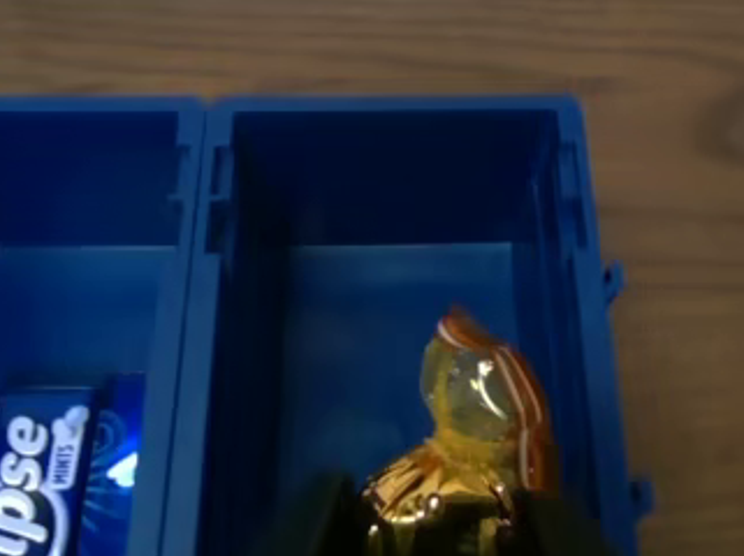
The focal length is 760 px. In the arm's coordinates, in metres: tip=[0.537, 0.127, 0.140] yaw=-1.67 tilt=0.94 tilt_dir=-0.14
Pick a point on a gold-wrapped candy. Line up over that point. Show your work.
Gold-wrapped candy: at (471, 422)
Going straight down, the gripper lands at: (450, 471)
Offset right in the picture ≈ 0.002 m
Offset up in the picture ≈ 0.005 m
Picture right, in the arm's axes = (cos(yaw), sin(yaw)) = (cos(-1.67), sin(-1.67)) = (-0.099, -0.995)
Picture up, in the arm's axes = (-sin(yaw), cos(yaw)) = (0.995, -0.099)
Move = offset right · picture right + offset up · picture up = 0.002 · (-0.099, -0.995) + 0.005 · (0.995, -0.099) = (0.005, -0.002) m
Goal = tip + move = (0.537, 0.127) + (0.005, -0.002) = (0.542, 0.125) m
Length of the move = √(0.005² + (-0.002)²) = 0.005 m
Lined up to begin with (within 0.02 m)? 0.005 < 0.02, so yes
